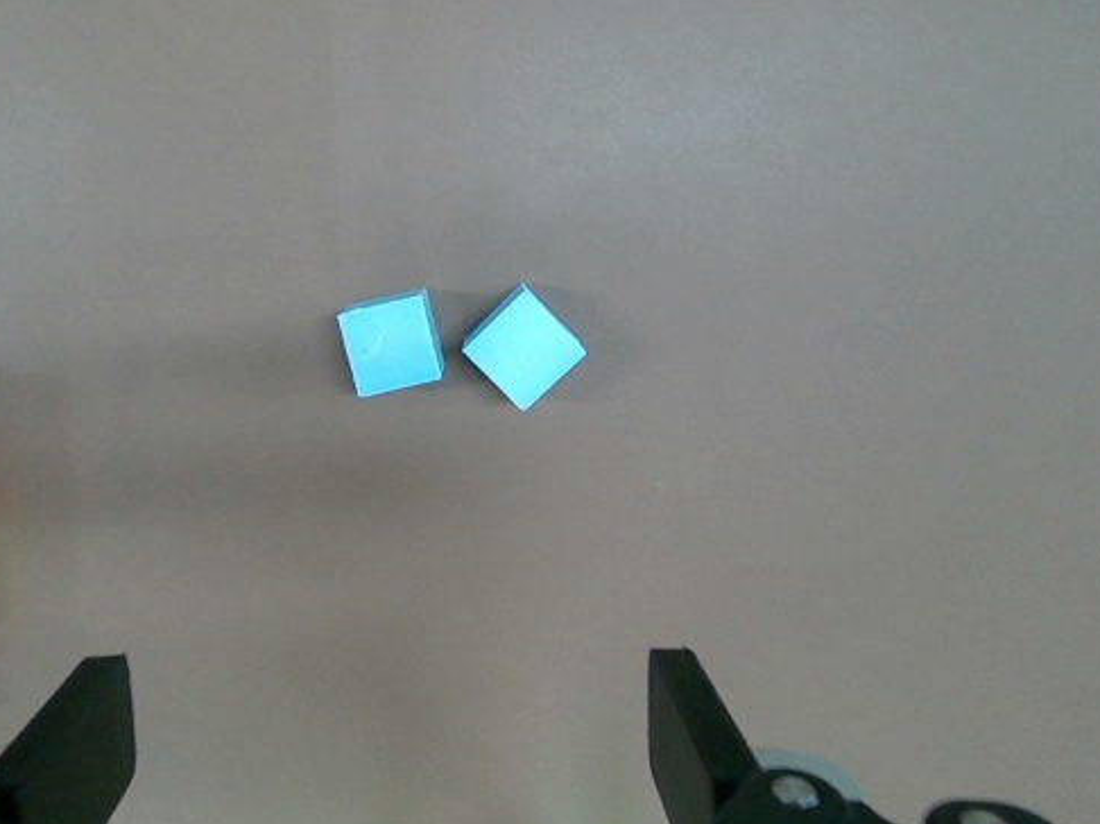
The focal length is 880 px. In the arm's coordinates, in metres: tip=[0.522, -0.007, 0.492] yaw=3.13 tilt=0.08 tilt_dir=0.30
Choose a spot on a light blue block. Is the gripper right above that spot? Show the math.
Light blue block: pixel (521, 345)
Where the gripper would land: (479, 342)
Gap right in the image ~ 0.028 m
Gap up in the image ~ -0.002 m
Image right, in the arm's axes = (cos(yaw), sin(yaw)) = (cos(3.13), sin(3.13)) = (-1.000, 0.012)
Image up, in the arm's axes = (-sin(yaw), cos(yaw)) = (-0.012, -1.000)
Move = gap right * image right + gap up * image up = 0.028 * (-1.000, 0.012) + (-0.002) * (-0.012, -1.000) = (-0.028, 0.002) m
Goal = tip + move = (0.522, -0.007) + (-0.028, 0.002) = (0.494, -0.005) m
Length of the move = sqrt((-0.028)**2 + 0.002**2) = 0.028 m
Lined up (within 0.02 m)? 0.028 >= 0.02, so no
